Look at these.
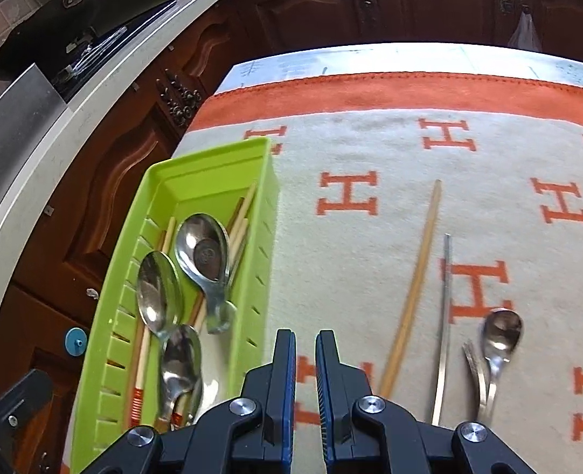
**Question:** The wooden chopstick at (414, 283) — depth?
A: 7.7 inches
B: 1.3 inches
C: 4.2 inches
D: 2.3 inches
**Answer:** A

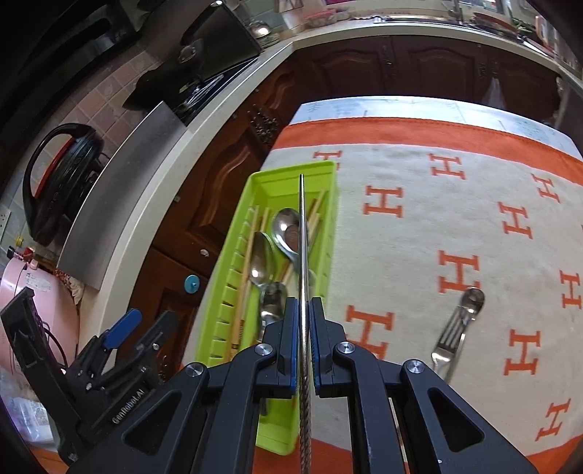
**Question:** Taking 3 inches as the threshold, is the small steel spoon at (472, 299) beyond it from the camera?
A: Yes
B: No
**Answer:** A

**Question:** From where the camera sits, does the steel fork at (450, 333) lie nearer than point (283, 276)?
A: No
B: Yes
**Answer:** B

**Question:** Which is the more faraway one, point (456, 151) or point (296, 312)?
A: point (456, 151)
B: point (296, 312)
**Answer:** A

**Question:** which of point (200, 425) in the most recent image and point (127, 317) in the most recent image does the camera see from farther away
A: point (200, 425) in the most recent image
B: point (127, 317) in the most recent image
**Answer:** B

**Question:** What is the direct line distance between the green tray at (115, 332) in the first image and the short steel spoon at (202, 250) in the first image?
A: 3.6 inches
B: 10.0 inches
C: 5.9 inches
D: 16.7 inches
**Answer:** A

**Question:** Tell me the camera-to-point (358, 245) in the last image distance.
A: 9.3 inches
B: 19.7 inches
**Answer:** A

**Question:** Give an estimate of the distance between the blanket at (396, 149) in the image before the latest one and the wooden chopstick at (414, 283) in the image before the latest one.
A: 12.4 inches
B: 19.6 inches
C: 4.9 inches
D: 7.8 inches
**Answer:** C

